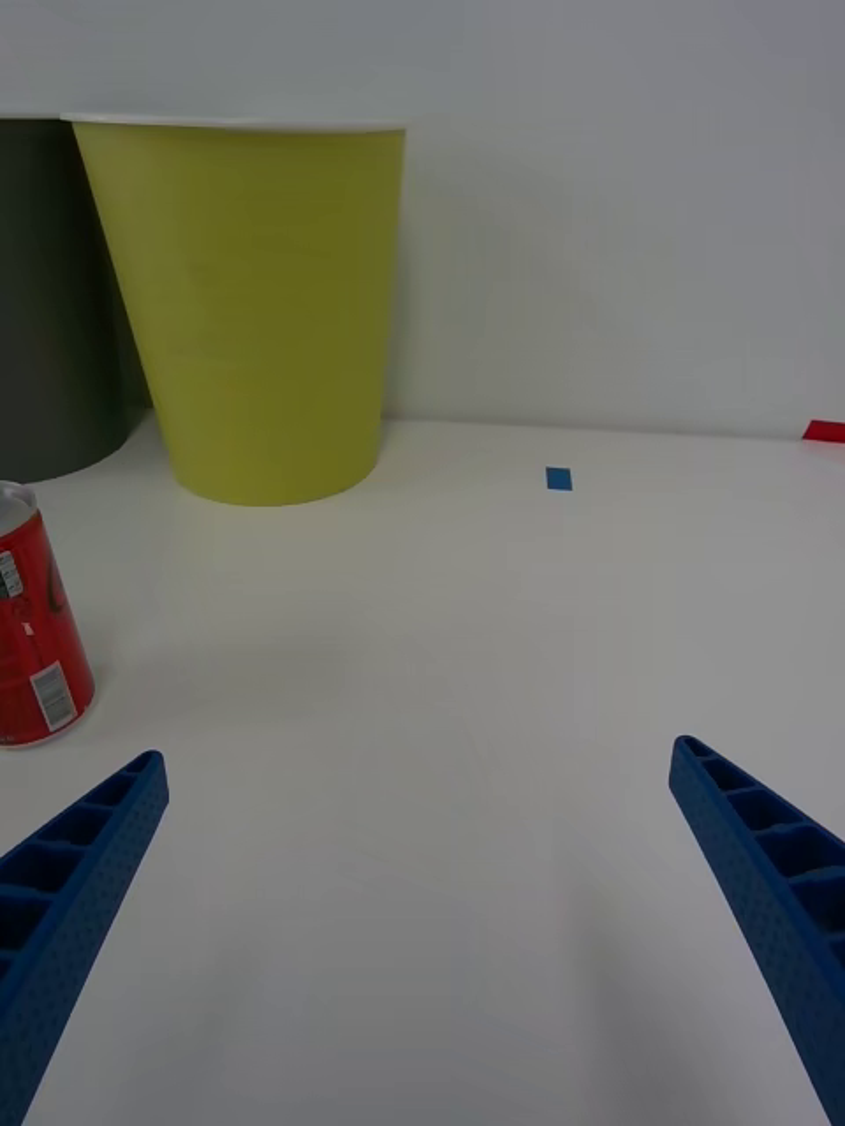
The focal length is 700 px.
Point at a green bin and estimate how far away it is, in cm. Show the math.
Pixel: (254, 299)
Opposite edges: (230, 503), (238, 130)
Apparent size = √((238 − 230)² + (503 − 130)²) = 373 px
True size ≈ 22.6 cm
Depth = focal length × true size / apparent size = 700 × 22.6 / 373 = 42.4 cm
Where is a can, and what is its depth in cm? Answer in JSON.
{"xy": [36, 614], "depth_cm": 26.8}
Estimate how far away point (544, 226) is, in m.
0.522
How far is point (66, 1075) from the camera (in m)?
0.196
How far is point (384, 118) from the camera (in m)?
0.487
